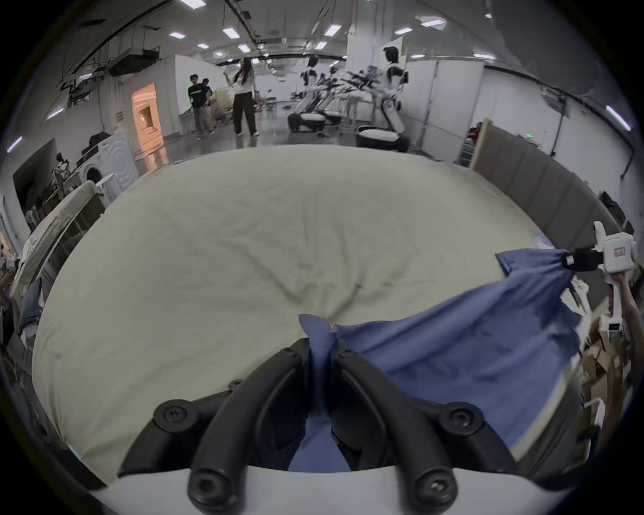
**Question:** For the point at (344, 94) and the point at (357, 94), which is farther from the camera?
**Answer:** The point at (344, 94)

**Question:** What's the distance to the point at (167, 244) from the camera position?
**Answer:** 29.7 centimeters

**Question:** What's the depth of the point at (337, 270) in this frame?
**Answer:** 27.7 centimeters

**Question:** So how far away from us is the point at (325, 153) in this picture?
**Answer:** 68.8 centimeters

